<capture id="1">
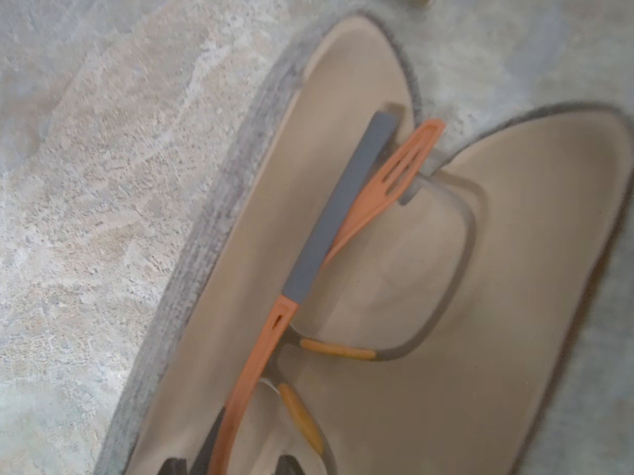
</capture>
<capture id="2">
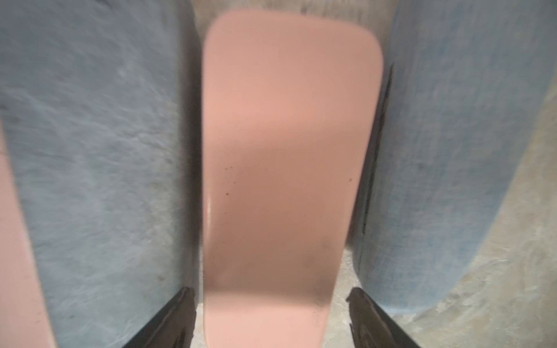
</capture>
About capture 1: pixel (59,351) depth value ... 0.13 meters.
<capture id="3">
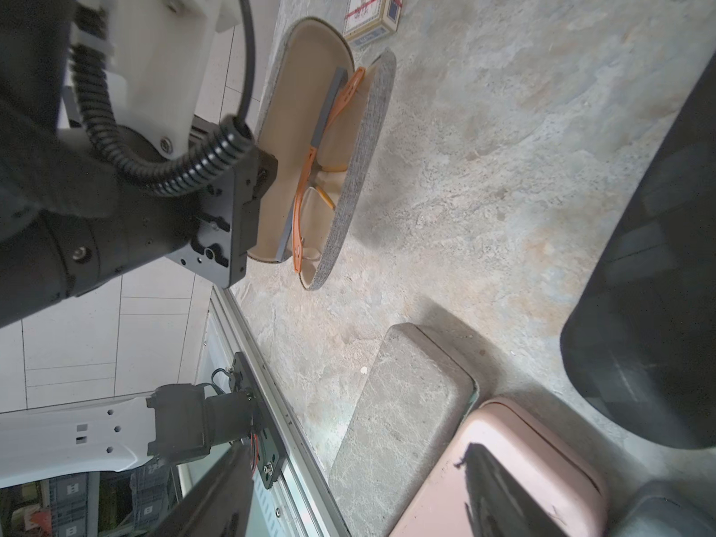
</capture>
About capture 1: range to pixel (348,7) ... 0.14 meters.
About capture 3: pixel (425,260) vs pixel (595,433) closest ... Pixel (595,433).
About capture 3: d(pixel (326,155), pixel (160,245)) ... 0.12 meters.
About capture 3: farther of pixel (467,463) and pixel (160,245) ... Pixel (160,245).
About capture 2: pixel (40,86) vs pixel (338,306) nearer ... Pixel (40,86).
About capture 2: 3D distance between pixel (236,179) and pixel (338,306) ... 0.12 meters.
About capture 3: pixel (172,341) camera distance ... 0.66 meters.
